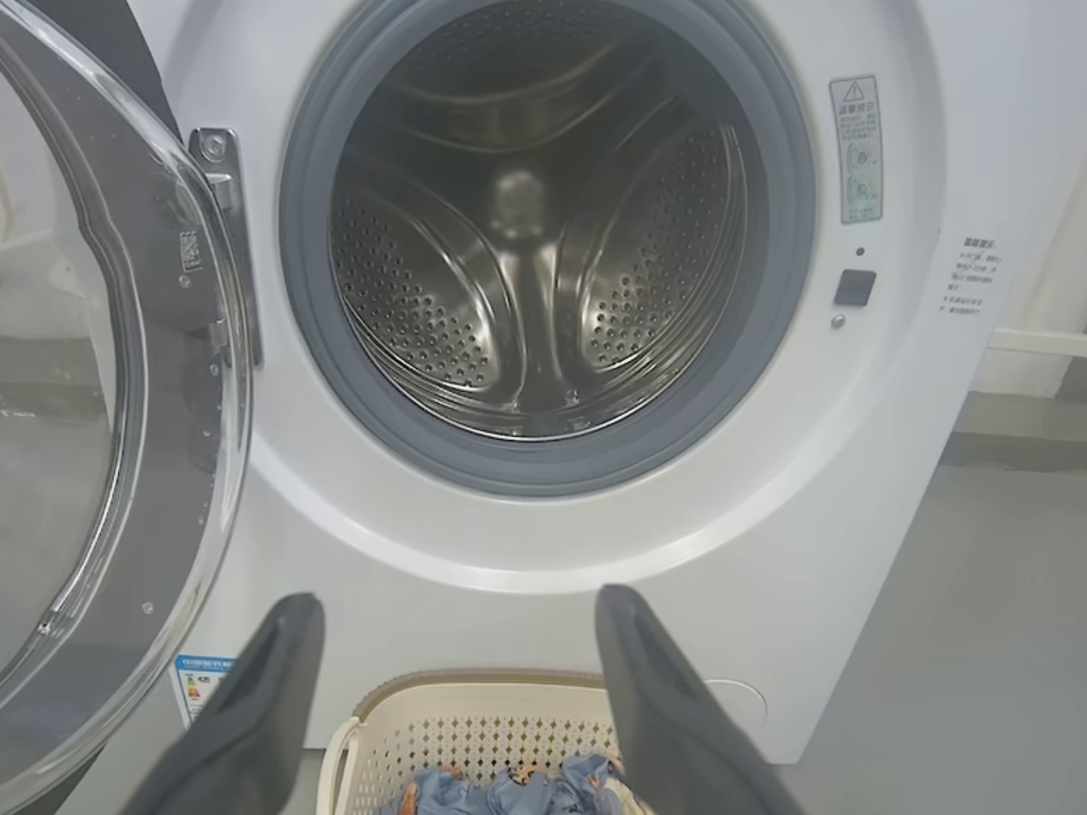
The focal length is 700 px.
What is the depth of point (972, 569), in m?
0.967
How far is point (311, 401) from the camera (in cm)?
46.7
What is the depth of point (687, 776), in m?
0.081
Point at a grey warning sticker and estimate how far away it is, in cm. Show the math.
Location: (855, 89)
Edge pixels: (853, 77), (865, 221)
Size in the image = sqrt((865 - 853)^2 + (221 - 77)^2) = 144 px
Physical size ≈ 7.9 cm
Depth = focal length * physical size / size in the image = 700 * 7.9 / 144 = 38.4 cm
